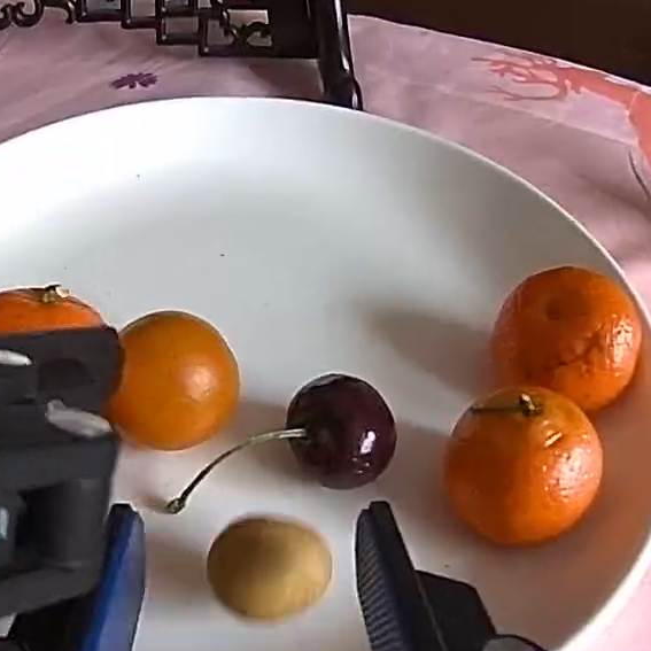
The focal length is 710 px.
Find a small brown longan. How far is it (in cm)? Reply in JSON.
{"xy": [269, 567], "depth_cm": 14.7}
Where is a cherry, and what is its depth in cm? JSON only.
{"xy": [341, 429], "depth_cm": 17.3}
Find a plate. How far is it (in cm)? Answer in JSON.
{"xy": [266, 194], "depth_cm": 28.0}
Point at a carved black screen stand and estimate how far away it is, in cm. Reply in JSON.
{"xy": [37, 10], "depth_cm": 36.7}
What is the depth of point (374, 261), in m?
0.261
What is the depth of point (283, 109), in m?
0.288
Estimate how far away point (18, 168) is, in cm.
25.7
